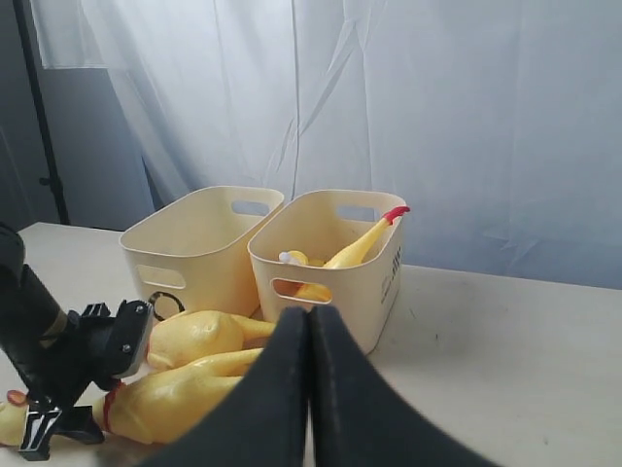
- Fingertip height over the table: 0.342 m
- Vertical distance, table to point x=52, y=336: 0.160 m
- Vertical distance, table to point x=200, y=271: 0.124 m
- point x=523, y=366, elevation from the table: 0.000 m
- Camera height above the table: 0.418 m
